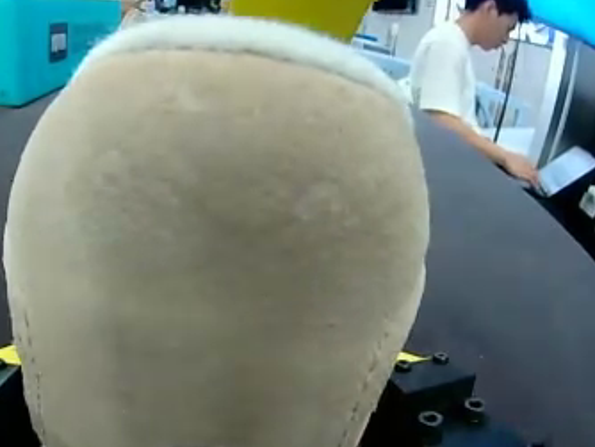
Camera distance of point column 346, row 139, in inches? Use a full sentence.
Point column 346, row 139 has a depth from the camera of 1.9 in.
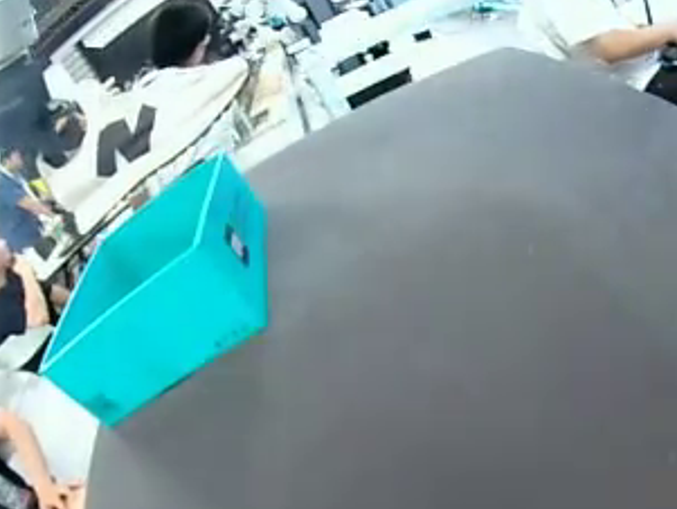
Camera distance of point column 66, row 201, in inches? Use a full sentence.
Point column 66, row 201 has a depth from the camera of 20.8 in.
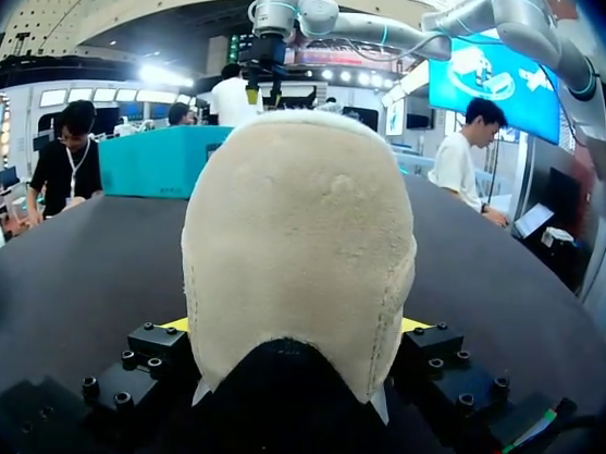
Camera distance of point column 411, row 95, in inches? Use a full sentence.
Point column 411, row 95 has a depth from the camera of 178.6 in.
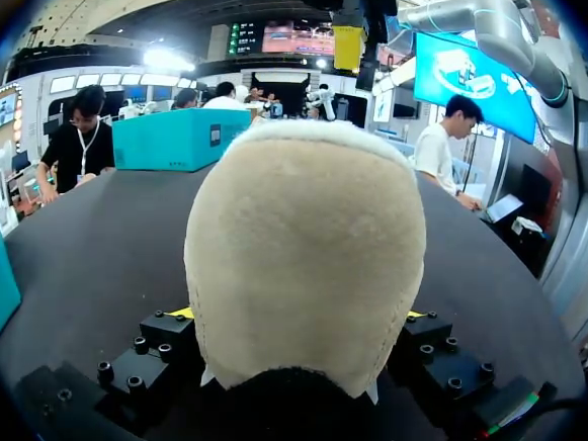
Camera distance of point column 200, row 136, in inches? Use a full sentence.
Point column 200, row 136 has a depth from the camera of 16.4 in.
